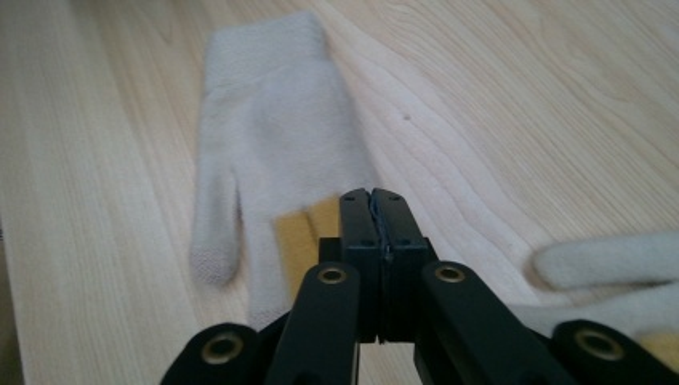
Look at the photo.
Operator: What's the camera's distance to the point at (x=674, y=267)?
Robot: 172 mm
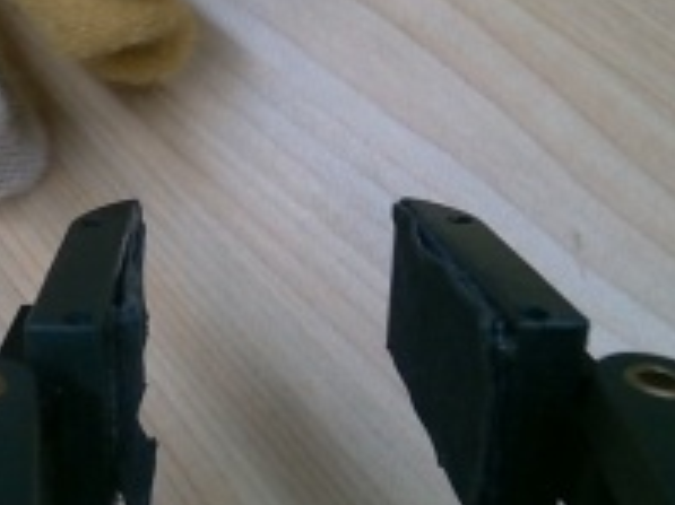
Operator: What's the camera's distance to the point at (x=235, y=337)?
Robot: 141 mm
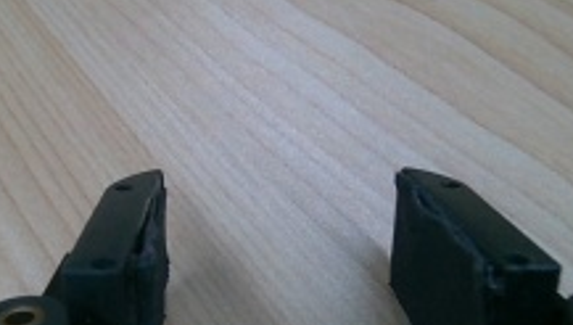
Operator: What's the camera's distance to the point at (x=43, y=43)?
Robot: 140 mm
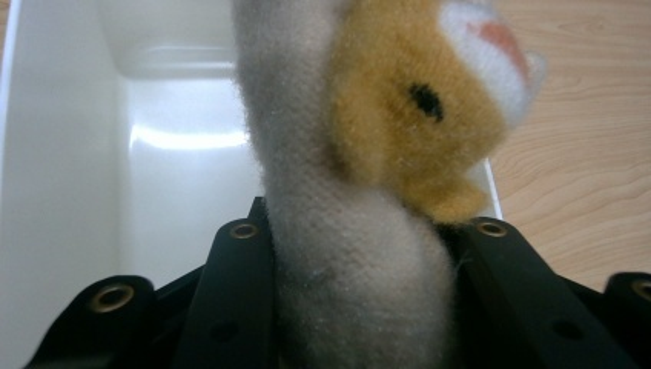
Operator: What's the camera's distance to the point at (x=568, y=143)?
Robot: 316 mm
